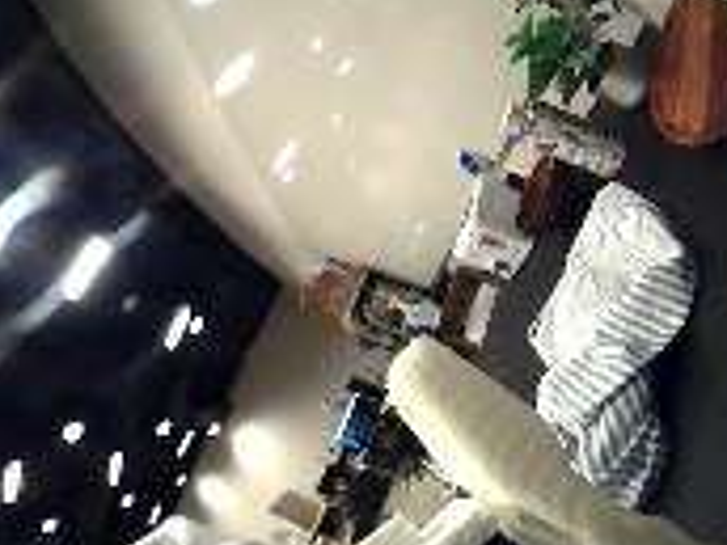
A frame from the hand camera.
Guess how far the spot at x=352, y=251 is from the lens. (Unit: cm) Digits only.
235.6

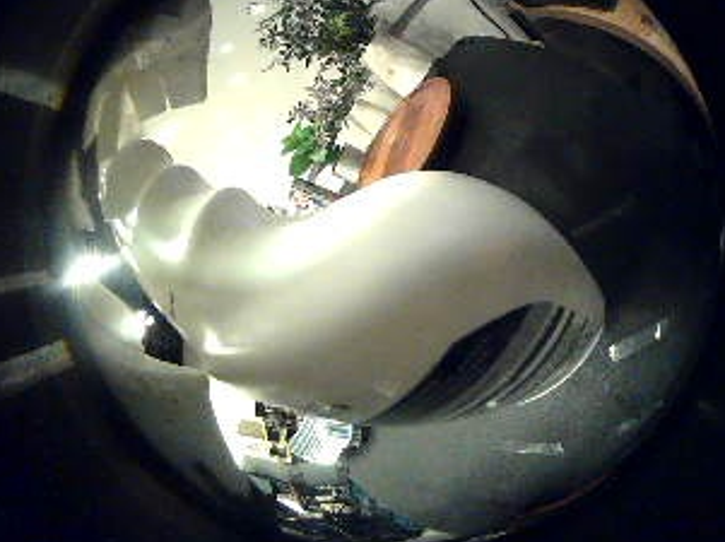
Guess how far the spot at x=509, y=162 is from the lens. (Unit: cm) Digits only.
10.5

